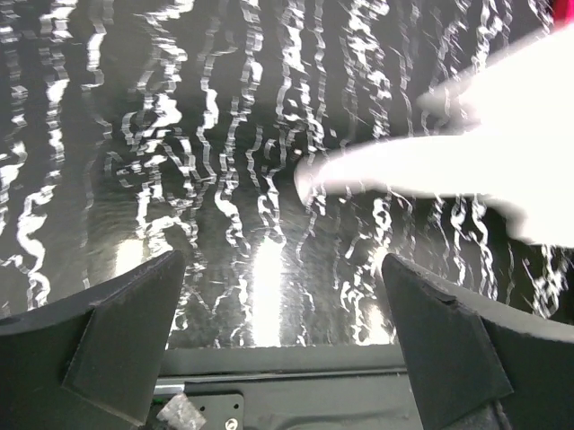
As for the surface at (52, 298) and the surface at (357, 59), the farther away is the surface at (357, 59).
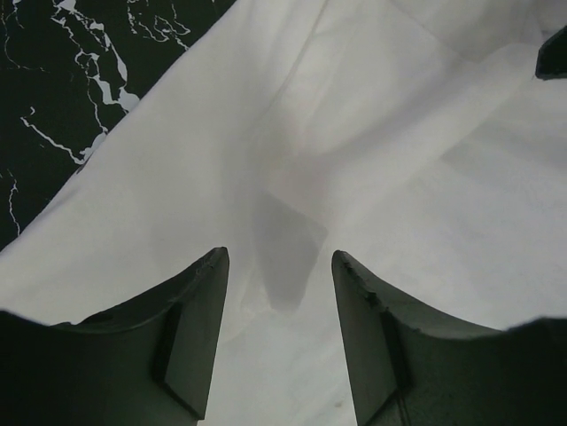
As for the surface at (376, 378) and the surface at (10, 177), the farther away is the surface at (10, 177).
